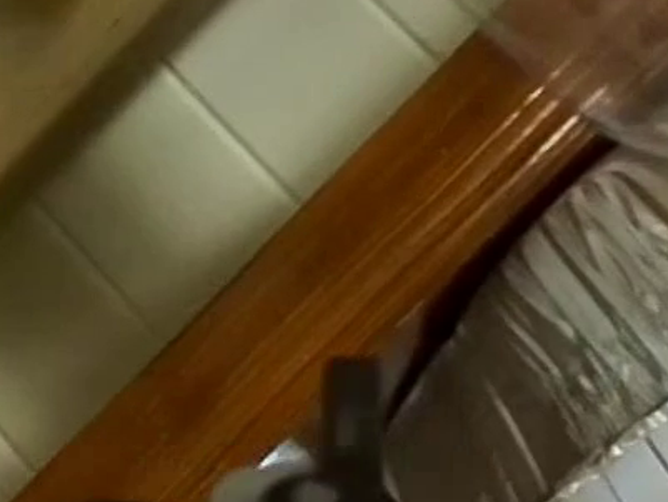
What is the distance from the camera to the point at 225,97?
0.537 meters

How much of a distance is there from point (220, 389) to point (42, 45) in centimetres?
15.1

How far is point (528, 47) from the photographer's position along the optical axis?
29.2 cm

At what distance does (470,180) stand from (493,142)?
0.039 ft

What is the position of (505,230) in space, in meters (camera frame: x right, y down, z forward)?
(0.050, -0.006, 0.357)

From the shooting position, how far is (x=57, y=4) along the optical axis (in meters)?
0.402

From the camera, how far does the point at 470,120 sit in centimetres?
32.8

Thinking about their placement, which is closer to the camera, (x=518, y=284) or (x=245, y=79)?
(x=518, y=284)

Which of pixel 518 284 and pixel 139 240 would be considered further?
pixel 139 240

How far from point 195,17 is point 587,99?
9.29 inches

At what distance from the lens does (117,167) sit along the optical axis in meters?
0.542

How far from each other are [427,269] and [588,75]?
0.258 feet

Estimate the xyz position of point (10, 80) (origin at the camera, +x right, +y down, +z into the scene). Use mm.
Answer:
(-109, -57, 415)

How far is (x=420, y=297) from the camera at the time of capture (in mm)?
344

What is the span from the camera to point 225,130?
0.535 metres

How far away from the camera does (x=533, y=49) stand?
0.289m

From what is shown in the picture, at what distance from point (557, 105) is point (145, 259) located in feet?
0.833

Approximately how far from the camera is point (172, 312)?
1.745 ft

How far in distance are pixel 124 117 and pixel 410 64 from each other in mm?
128

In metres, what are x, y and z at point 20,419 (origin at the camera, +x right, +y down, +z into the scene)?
(-0.138, 0.075, 0.539)
